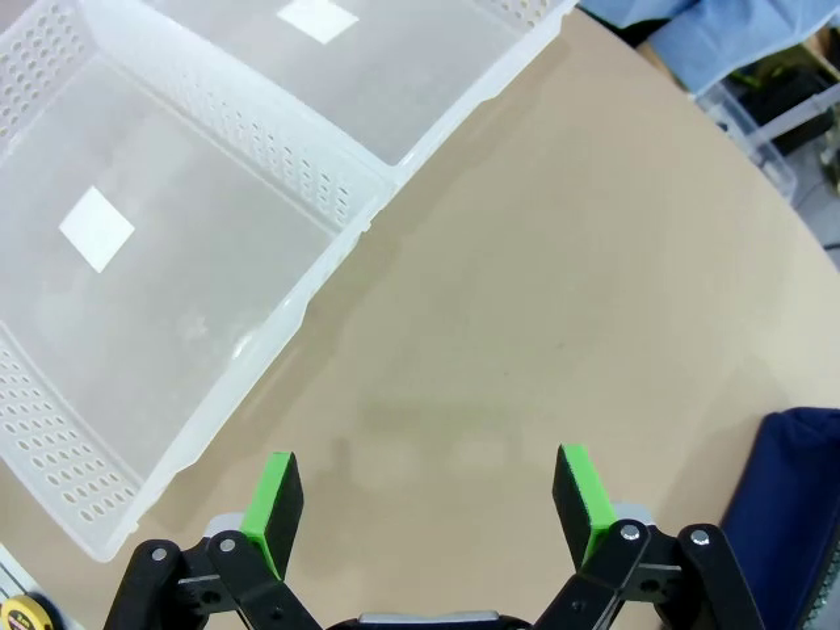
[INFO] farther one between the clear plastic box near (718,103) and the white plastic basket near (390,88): The clear plastic box.
